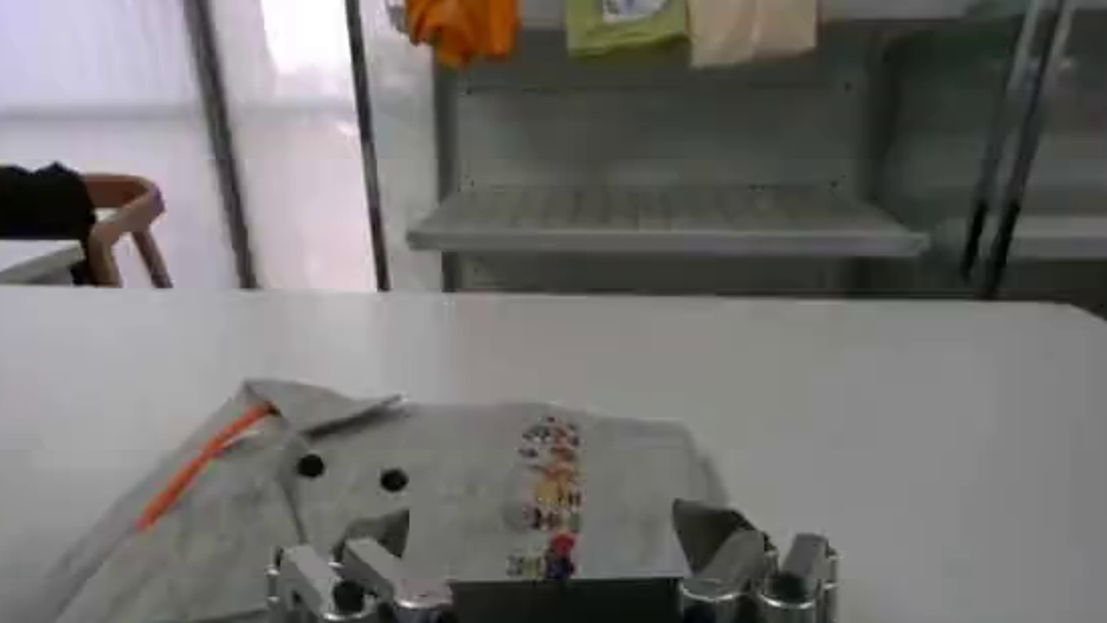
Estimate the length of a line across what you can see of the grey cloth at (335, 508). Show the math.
True span ≈ 33.5 cm
Edges: (50, 576), (680, 427)
Span in the image = √((680 - 50)² + (576 - 427)²) = 647 px
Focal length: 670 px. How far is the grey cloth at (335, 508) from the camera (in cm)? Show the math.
Depth = focal length · true span / span in the image = 670 · 33.5 / 647 = 34.7 cm
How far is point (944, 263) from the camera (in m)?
1.09
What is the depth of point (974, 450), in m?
0.40
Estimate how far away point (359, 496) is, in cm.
35.7
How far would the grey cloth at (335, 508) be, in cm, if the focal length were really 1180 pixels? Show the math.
Depth = focal length · true span / span in the image = 1180 · 33.5 / 647 = 61.1 cm
